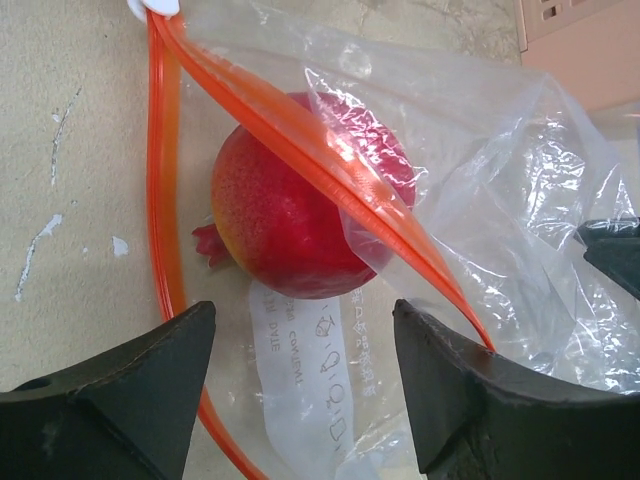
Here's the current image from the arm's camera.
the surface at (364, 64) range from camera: 21.7 cm.
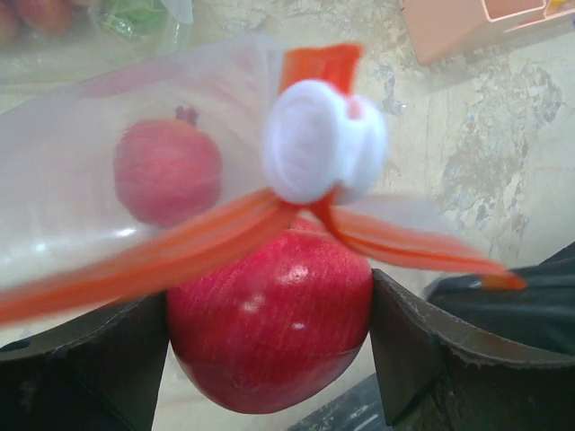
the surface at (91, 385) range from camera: 7.7 cm.
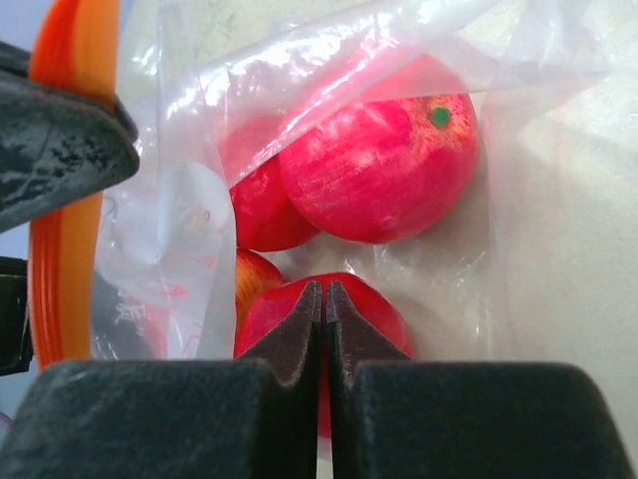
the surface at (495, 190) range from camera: 17.9 cm.
